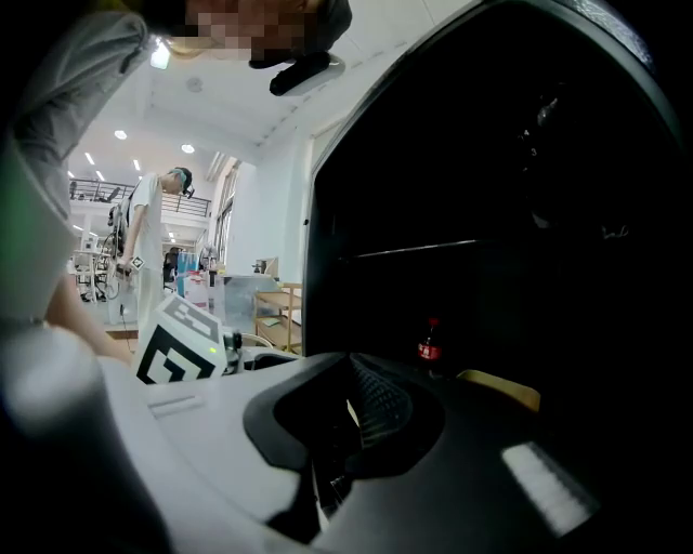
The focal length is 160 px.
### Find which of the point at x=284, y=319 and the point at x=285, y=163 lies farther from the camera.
the point at x=285, y=163

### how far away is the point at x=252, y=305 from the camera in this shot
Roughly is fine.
1.3 m

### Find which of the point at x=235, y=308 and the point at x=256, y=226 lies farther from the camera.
the point at x=256, y=226

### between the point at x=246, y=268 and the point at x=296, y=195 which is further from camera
the point at x=246, y=268

